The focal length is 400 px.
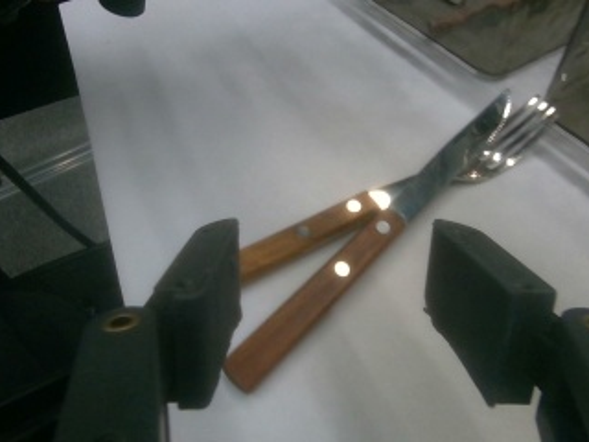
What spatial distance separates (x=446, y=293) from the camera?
0.285ft

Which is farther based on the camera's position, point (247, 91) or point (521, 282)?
point (247, 91)

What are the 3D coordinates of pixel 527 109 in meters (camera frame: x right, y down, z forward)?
(0.126, -0.060, 0.214)

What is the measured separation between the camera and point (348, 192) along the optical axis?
20.6 centimetres

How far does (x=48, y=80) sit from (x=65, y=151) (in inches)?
8.03

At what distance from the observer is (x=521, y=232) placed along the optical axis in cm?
18.0

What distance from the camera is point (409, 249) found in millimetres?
183

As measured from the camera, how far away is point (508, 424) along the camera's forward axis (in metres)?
0.14

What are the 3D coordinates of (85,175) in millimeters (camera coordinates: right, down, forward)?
(-591, -128, 1132)

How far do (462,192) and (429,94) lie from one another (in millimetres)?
76

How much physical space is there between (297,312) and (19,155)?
1.37 metres

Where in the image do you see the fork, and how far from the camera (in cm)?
(505,139), 20.6 cm

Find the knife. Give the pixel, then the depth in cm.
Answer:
(387, 216), 17.9 cm

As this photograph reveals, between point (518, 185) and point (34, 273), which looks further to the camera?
point (34, 273)

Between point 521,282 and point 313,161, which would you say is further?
point 313,161

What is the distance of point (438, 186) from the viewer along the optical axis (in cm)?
19.0

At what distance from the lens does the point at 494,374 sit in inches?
2.82

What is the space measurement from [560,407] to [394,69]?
9.29 inches

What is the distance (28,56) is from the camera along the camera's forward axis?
1078mm
